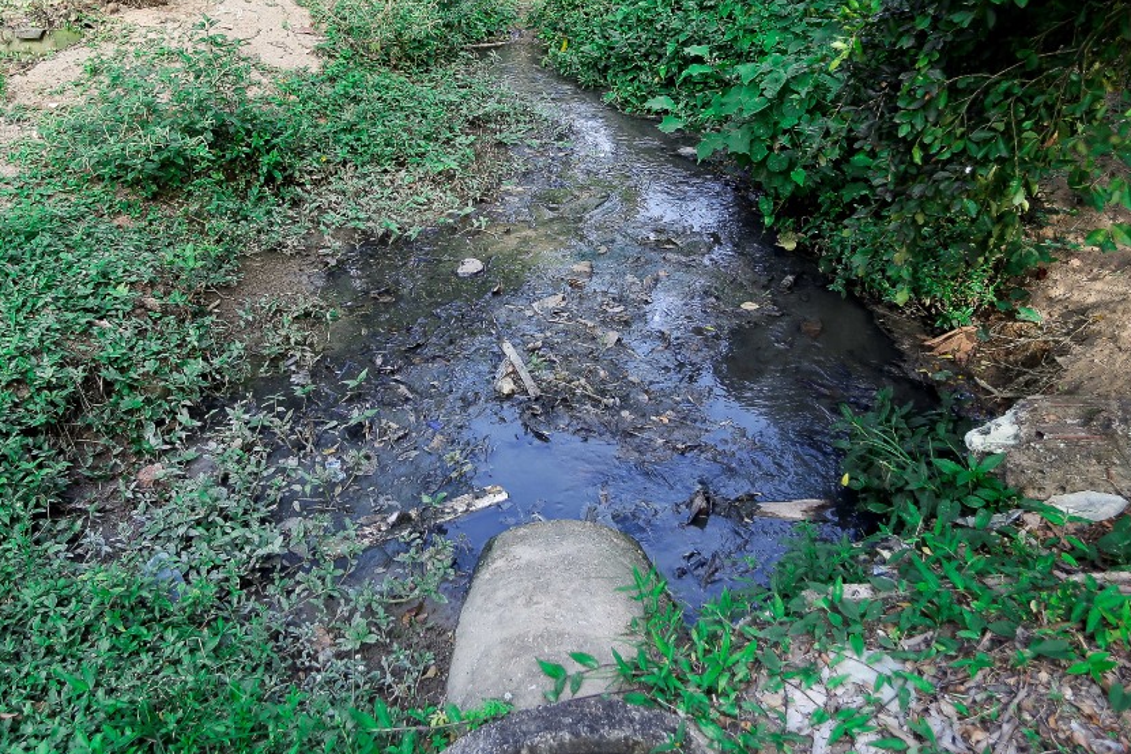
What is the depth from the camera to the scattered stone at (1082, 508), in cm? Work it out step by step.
Opposite edges: (1047, 499), (1126, 509)
Real span across the line of sight ~ 22.7 cm
Apparent span = sqrt((1126 - 1047)**2 + (509 - 499)**2) = 80 px
Focal length ~ 1090 px
Depth = focal length * real span / apparent span = 1090 * 22.7 / 80 = 309.3 cm
